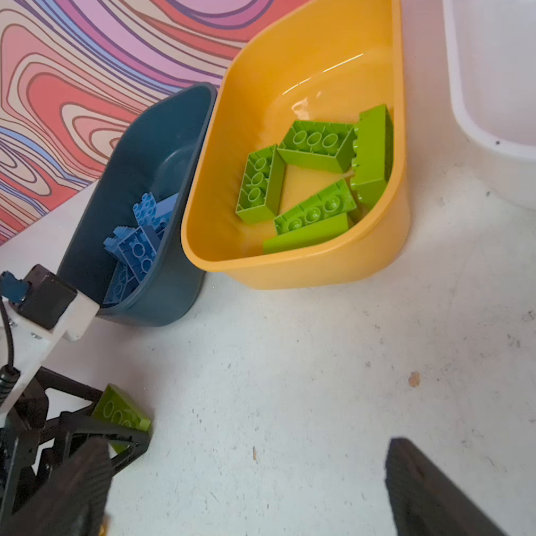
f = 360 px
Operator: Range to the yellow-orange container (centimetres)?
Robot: 35.5 cm
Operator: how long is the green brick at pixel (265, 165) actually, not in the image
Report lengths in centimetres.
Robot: 7.3 cm
